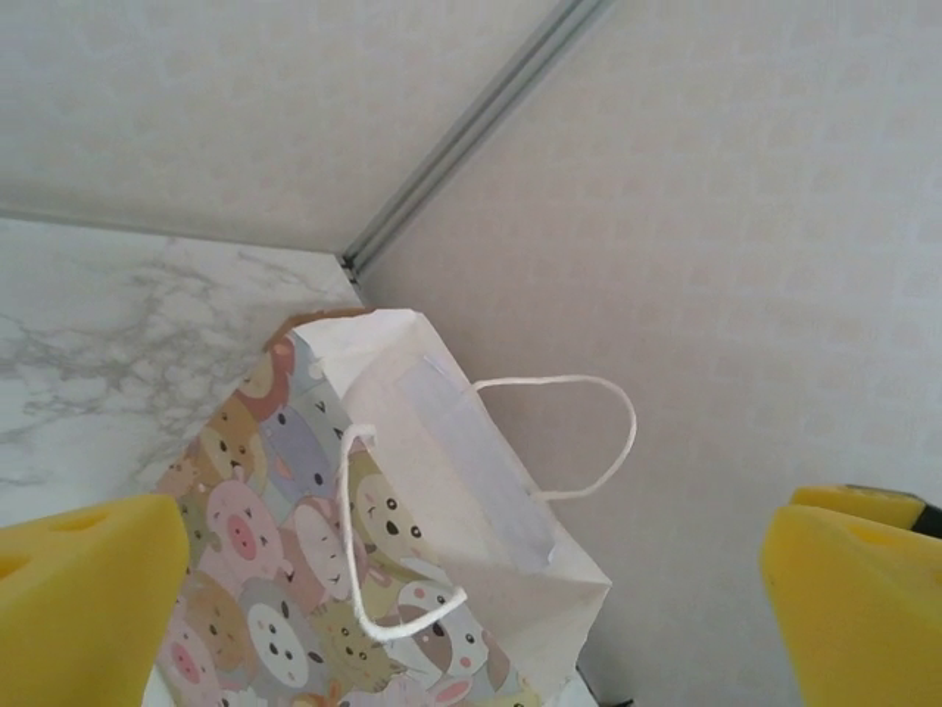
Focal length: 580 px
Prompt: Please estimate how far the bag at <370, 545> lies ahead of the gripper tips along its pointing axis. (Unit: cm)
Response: 12.3

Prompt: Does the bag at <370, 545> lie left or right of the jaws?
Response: left

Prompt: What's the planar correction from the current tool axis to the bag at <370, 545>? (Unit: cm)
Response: 5.0 to the left, 14.3 down

